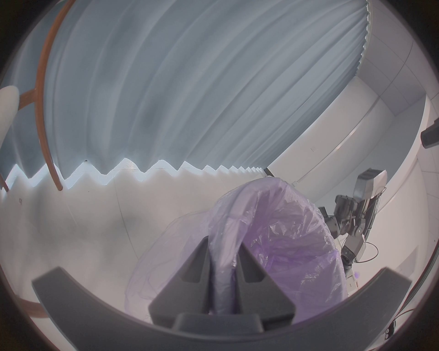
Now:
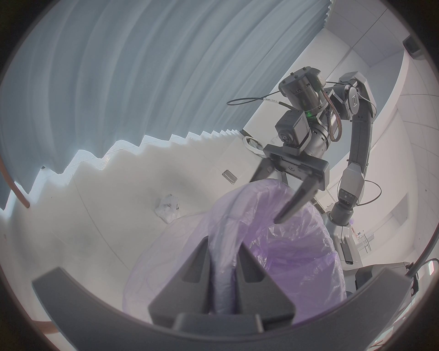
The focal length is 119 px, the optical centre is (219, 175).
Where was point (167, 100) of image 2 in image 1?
[211, 137]
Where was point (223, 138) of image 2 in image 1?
[248, 174]
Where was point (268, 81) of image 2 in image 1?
[298, 129]
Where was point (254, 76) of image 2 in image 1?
[287, 124]
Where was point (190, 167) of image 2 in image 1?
[216, 198]
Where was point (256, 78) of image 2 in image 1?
[288, 126]
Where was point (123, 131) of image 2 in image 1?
[167, 153]
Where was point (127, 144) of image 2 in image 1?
[167, 165]
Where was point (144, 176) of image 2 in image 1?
[176, 197]
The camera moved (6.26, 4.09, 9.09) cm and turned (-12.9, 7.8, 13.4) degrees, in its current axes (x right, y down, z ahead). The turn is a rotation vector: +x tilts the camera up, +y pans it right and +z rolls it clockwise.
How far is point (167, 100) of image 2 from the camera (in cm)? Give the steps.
In image 1: (211, 137)
Lens distortion: too large to triangulate
Depth: about 51.3 cm
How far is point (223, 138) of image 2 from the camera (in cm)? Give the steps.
In image 1: (248, 174)
Lens distortion: small
Corrected for the turn = (248, 174) rotated by (12.9, -7.8, -13.4) degrees = (228, 142)
Shift in x = 228 - 223 = 5 px, too small to triangulate
Depth: about 140.1 cm
